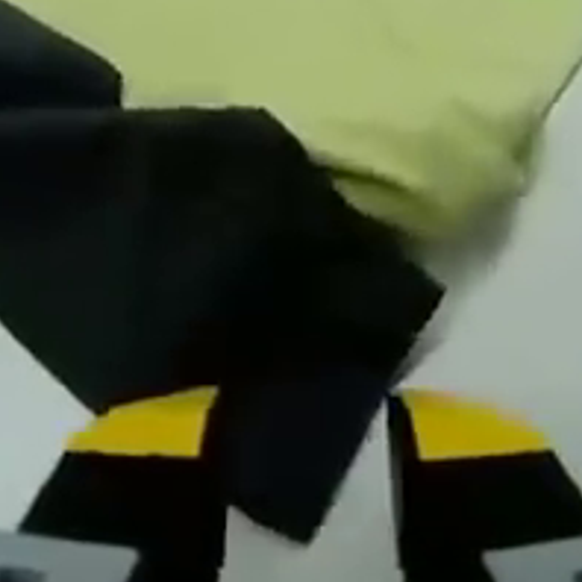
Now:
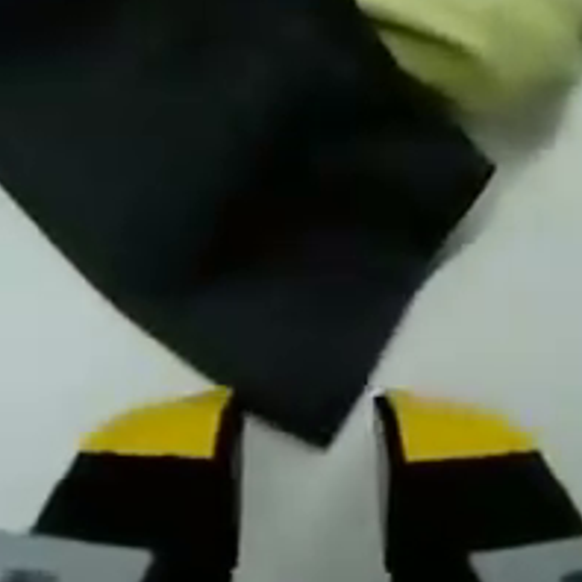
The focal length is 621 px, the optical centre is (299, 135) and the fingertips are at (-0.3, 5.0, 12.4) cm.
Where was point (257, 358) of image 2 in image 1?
[233, 471]
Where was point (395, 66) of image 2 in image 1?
[347, 206]
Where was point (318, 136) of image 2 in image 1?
[280, 279]
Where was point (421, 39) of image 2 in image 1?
[367, 181]
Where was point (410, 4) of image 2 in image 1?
[353, 150]
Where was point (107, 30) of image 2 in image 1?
[84, 193]
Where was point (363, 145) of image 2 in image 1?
[319, 286]
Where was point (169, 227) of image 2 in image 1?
[148, 361]
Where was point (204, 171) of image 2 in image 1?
[182, 314]
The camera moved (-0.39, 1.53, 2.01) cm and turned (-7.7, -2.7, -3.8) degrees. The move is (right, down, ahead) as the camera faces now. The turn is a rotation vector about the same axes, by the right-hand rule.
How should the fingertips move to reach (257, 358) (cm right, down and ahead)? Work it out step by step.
Match in image 1: (233, 471)
Lens distortion: large, but it mostly cancels out here
With the camera's turn undone = (233, 471) rotated by (7.7, 2.7, 3.8) degrees = (247, 365)
Disparity in x = 247 - 257 = -10 px
Pixels from centre = 247 - 299 = -52 px
Depth = (focal length * move right - pixels from centre * move ahead) / disparity = (621 * (-0.39) - (-52) * 2.01) / (-10) = (-242.19 - (-104.52)) / (-10) = -137.67 / (-10) = 13.8 cm
Right of the camera ≈ -1.0 cm
Down from the camera ≈ 5.2 cm
Offset = (right, down, depth) - fingertips = (-1.0, 5.2, 13.8) - (-0.3, 5.0, 12.4) = (-0.7, 0.2, 1.4) cm
Between the fingers? maybe
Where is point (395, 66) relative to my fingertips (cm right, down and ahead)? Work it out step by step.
Match in image 1: (347, 206)
Lens distortion: small
With the camera's turn undone = (347, 206) rotated by (7.7, 2.7, 3.8) degrees = (374, 126)
Disparity in y = 126 - 66 = 60 px
Pixels from centre = 126 - 135 = -9 px
Depth = (focal length * move down - pixels from centre * move ahead) / disparity = (621 * 1.53 - (-9) * 2.01) / 60 = (950.13 - (-18.09)) / 60 = 968.22 / 60 = 16.1 cm
Right of the camera = (x - centre x) * depth / focal length = (395 - 299) * 16.1 / 621 = 2.5 cm
Down from the camera = (y - centre y) * depth / focal length = (66 - 135) * 16.1 / 621 = -1.8 cm
Offset = (right, down, depth) - fingertips = (2.5, -1.8, 16.1) - (-0.3, 5.0, 12.4) = (2.8, -6.8, 3.7) cm
Between the fingers? no
